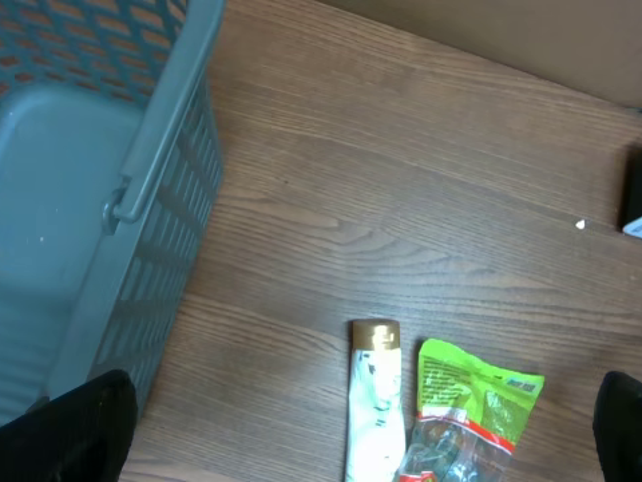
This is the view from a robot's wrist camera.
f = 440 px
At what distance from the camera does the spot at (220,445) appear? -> Somewhere near 44.2 cm.
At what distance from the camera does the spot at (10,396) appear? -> Somewhere near 44.1 cm.
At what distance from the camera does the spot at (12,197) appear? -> Somewhere near 47.3 cm.
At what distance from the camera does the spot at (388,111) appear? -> Somewhere near 50.6 cm.
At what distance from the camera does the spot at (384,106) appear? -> Somewhere near 50.7 cm.
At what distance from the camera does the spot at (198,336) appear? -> Somewhere near 45.7 cm.
